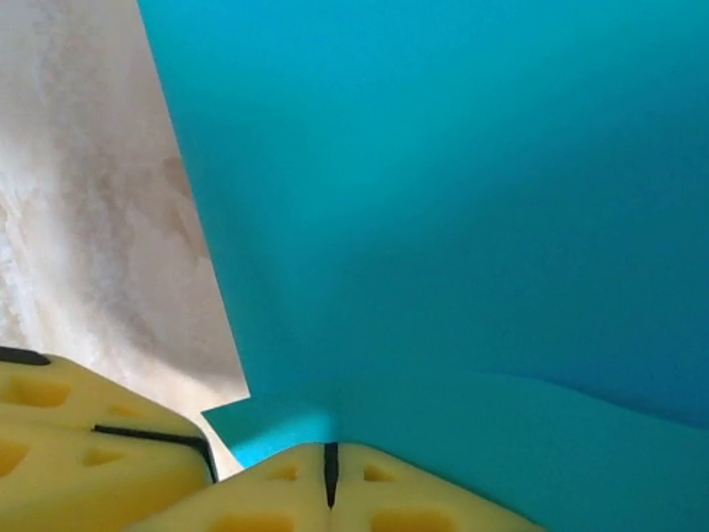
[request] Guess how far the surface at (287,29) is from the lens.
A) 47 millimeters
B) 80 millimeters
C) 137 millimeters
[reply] B)
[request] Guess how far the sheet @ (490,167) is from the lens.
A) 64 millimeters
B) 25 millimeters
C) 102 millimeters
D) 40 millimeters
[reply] A)
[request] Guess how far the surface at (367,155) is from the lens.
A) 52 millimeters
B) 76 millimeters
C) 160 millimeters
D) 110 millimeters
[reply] B)
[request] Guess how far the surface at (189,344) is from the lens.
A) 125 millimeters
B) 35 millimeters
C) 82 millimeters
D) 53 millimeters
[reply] A)
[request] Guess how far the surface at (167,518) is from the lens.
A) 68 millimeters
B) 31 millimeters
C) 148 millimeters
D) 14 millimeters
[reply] A)
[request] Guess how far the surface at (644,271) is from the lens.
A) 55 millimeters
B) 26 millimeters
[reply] A)
